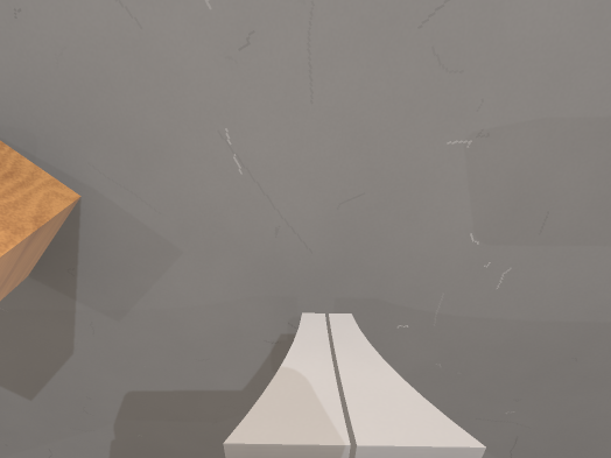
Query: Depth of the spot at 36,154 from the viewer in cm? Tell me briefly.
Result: Close to 9.6 cm.
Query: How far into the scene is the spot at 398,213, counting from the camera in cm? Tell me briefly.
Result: I'd estimate 10.6 cm.
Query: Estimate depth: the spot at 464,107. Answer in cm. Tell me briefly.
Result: Looks like 9.2 cm.
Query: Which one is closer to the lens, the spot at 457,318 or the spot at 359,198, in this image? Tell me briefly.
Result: The spot at 359,198 is closer to the camera.
